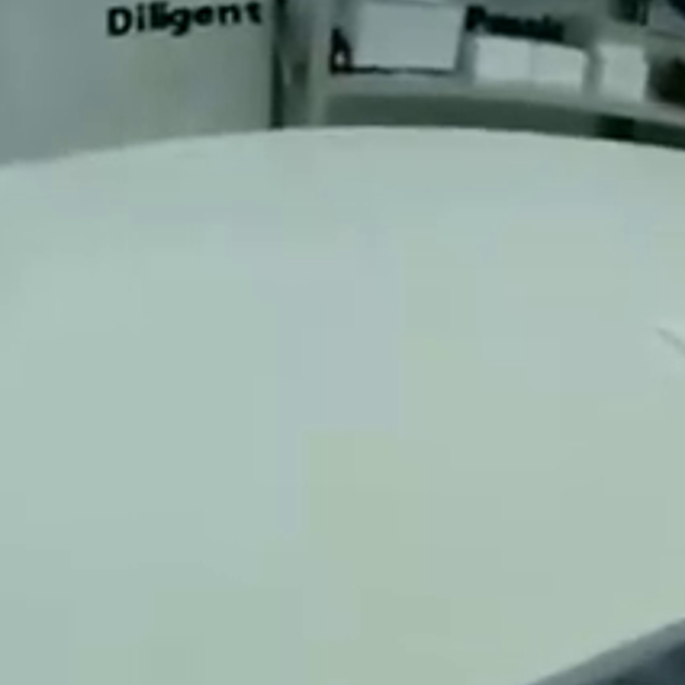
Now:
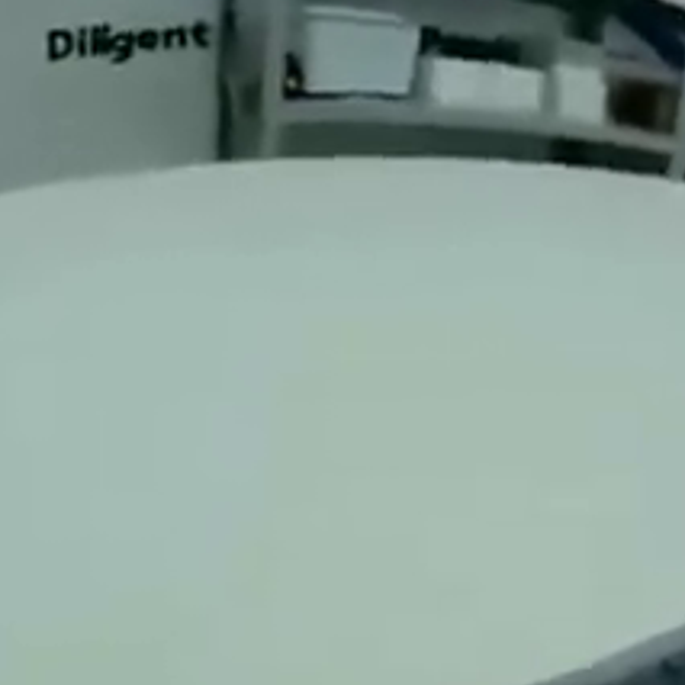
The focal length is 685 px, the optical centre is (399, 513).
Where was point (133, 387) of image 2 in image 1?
[174, 280]
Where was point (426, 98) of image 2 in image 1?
[471, 74]
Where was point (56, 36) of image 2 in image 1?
[115, 13]
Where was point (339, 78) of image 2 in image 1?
[386, 55]
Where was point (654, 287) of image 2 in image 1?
[605, 228]
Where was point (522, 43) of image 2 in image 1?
[566, 23]
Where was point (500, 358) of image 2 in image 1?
[444, 267]
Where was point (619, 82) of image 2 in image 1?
[662, 61]
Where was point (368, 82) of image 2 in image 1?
[414, 58]
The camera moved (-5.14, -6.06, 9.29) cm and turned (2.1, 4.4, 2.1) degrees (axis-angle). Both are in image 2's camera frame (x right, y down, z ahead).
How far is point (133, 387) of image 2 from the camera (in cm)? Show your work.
Same point in image 1: (174, 280)
Lens distortion: too large to triangulate
Depth ≈ 24.4 cm
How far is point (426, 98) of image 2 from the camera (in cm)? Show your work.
Same point in image 1: (471, 74)
Lens distortion: too large to triangulate
Depth ≈ 190.4 cm
